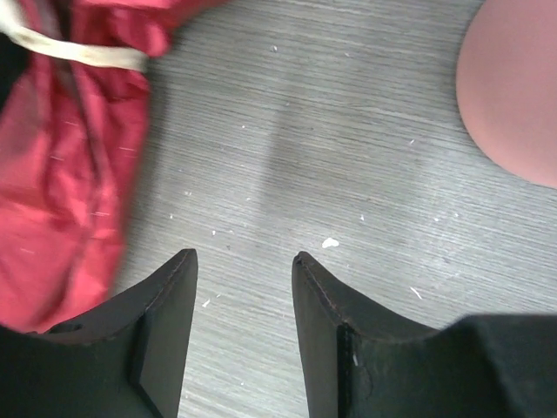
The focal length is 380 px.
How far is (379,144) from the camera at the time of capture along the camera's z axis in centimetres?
24.0

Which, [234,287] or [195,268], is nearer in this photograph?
[195,268]

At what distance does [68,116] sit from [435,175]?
0.795ft

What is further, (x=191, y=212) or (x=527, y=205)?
(x=191, y=212)

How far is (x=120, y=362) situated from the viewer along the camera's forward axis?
0.194 ft

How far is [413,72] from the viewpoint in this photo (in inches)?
8.99

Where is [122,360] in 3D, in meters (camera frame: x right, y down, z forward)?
(-0.026, 0.025, 0.060)

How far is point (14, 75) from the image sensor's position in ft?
0.69

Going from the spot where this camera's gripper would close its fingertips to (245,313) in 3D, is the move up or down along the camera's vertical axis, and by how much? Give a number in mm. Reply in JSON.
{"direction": "down", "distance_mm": 59}

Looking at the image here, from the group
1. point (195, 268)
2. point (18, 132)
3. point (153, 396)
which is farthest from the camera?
point (18, 132)

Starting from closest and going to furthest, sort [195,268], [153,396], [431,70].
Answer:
[153,396] < [195,268] < [431,70]

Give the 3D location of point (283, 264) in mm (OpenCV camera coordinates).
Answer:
(3, 39, 268)

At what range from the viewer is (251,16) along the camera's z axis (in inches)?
9.36

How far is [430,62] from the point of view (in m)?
0.23

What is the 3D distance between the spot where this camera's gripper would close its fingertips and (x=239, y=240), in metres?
0.12

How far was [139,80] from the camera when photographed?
0.789 feet

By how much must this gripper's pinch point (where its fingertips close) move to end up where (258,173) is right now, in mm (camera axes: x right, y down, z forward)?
(1, -44, 109)

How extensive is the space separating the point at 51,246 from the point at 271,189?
169mm

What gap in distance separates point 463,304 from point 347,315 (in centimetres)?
20.1

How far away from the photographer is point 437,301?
254 mm

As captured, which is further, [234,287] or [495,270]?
[234,287]

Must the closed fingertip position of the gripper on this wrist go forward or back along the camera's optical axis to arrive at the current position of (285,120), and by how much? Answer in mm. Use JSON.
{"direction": "forward", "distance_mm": 99}

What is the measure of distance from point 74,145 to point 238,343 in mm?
188

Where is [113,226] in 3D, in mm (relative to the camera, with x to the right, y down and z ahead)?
(-114, 12, 252)

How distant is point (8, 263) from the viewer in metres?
0.27

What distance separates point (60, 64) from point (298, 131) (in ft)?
0.52

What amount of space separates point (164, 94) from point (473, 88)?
7.37 inches
